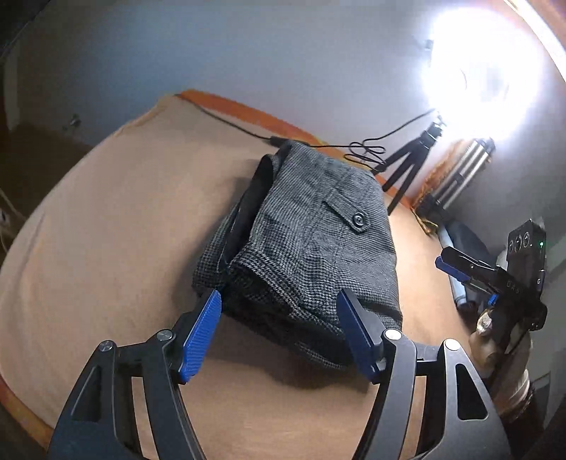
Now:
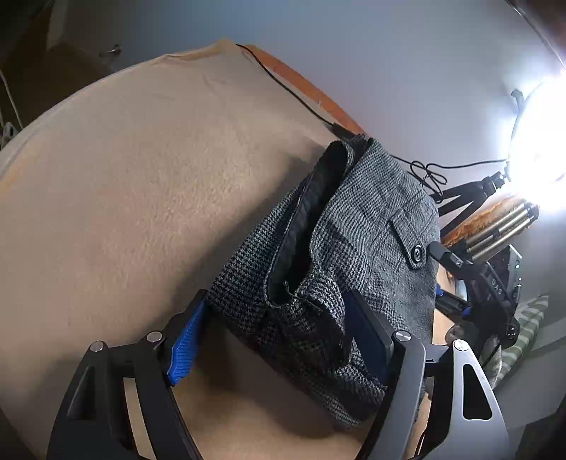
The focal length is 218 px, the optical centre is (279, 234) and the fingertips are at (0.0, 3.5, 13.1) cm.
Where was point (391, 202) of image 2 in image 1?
[321, 187]
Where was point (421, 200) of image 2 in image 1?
[351, 175]
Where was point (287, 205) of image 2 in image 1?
[233, 214]
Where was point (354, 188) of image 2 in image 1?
[283, 186]
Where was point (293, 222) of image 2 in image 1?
[236, 222]
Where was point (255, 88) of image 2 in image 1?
[197, 130]
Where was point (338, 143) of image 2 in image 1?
[266, 156]
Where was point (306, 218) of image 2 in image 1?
[247, 217]
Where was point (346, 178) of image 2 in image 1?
[274, 181]
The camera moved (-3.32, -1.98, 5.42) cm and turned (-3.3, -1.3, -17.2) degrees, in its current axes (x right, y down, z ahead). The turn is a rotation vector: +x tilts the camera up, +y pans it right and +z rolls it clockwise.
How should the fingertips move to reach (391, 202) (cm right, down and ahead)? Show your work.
Same point in image 1: (321, 187)
Lens distortion: too large to triangulate
Depth ≈ 18.2 cm
Right of the camera ≈ 10.4 cm
Down from the camera ≈ -3.0 cm
Offset = (right, down, depth) - fingertips = (10.4, -3.0, 18.2) - (0.0, 3.5, 13.1) = (10.4, -6.5, 5.1) cm
If I closed now, would that point be between the fingertips? no
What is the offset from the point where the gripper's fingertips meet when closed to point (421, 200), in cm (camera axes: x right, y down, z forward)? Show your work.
Same point in image 1: (351, 175)
Lens distortion: too large to triangulate
Depth ≈ 19.9 cm
Right of the camera ≈ 15.5 cm
Down from the camera ≈ -3.8 cm
Offset = (right, down, depth) - fingertips = (15.5, -3.8, 19.9) - (0.0, 3.5, 13.1) = (15.5, -7.3, 6.8) cm
If I closed now, would that point be between the fingertips? no
